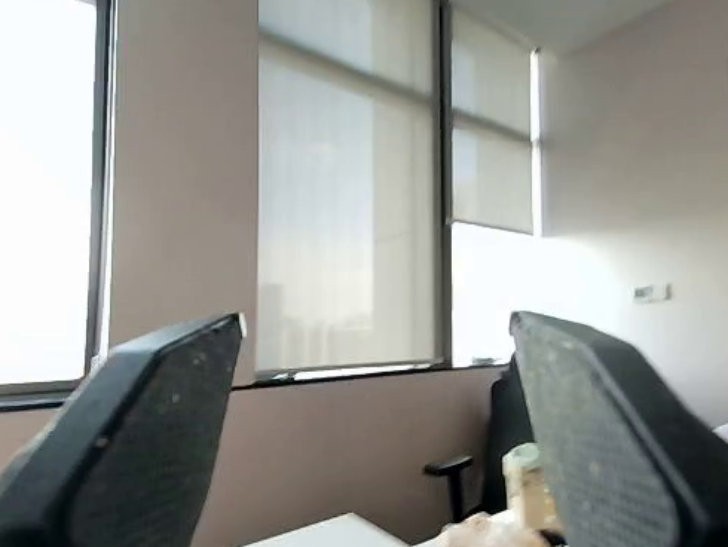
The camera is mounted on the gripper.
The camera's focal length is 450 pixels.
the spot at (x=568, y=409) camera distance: 2.9 in.
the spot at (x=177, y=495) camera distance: 2.9 in.
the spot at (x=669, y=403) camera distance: 2.4 in.
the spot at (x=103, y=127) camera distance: 53.0 in.
